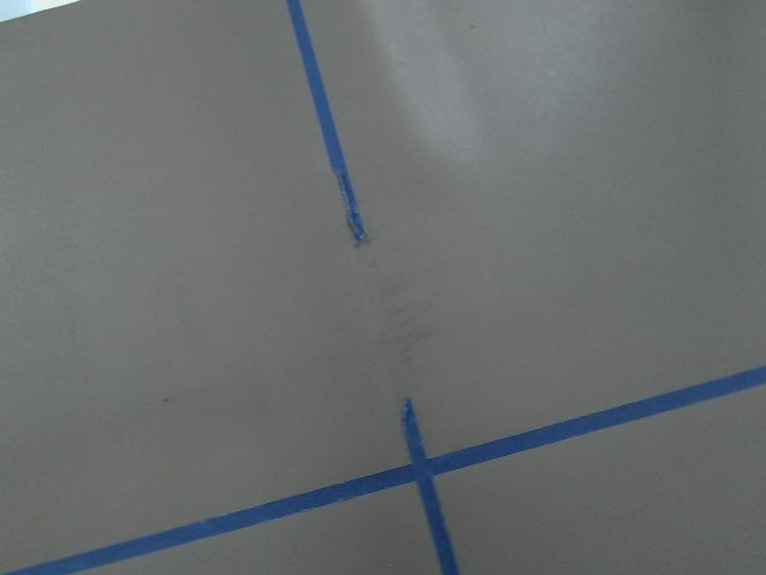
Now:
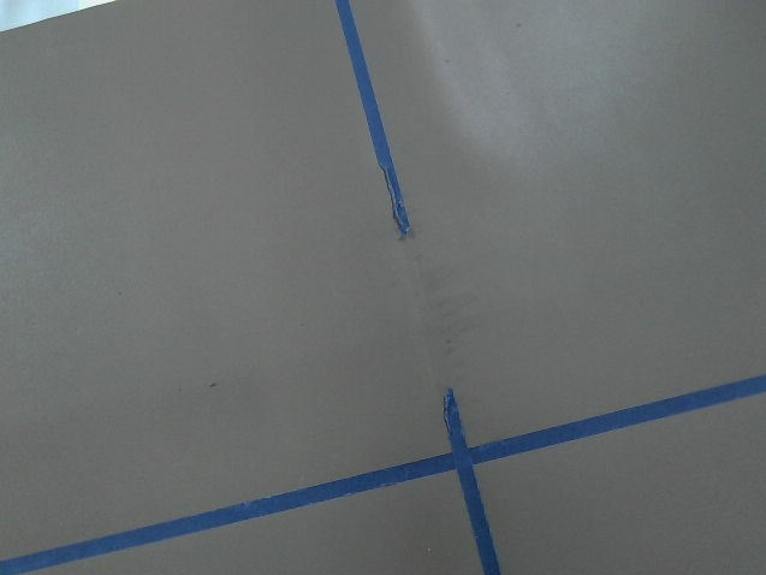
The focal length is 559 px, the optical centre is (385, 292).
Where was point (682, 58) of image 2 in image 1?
[637, 57]
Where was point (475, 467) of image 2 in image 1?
[435, 478]
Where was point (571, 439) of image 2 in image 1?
[531, 446]
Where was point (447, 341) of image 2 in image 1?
[405, 349]
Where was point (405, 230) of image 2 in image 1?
[360, 237]
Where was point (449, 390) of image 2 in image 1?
[407, 400]
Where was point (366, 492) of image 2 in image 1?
[324, 507]
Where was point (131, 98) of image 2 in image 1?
[78, 106]
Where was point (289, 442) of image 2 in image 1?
[245, 458]
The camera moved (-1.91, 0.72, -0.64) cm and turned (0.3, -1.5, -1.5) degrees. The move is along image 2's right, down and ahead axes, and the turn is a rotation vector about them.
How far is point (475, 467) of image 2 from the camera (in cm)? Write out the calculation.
Same point in image 1: (435, 478)
Lens distortion: small
With the camera's turn undone = (435, 478) rotated by (-0.3, 1.5, 1.5) degrees = (445, 483)
Disparity in x = 445 - 475 = -30 px
Pixels from centre = 445 - 385 = 60 px
Depth = (focal length · move right - pixels from centre · move ahead) / disparity = (559 · (-1.91) - 60 · (-0.64)) / (-30) = (-1067.69 - (-38.4)) / (-30) = -1029.29 / (-30) = 34.3 cm
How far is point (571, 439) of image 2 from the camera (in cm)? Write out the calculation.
Same point in image 1: (531, 446)
Lens distortion: small
With the camera's turn undone = (531, 446) rotated by (-0.3, 1.5, 1.5) degrees = (543, 454)
Disparity in x = 543 - 571 = -28 px
Pixels from centre = 543 - 385 = 158 px
Depth = (focal length · move right - pixels from centre · move ahead) / disparity = (559 · (-1.91) - 158 · (-0.64)) / (-28) = (-1067.69 - (-101.12)) / (-28) = -966.57 / (-28) = 34.5 cm
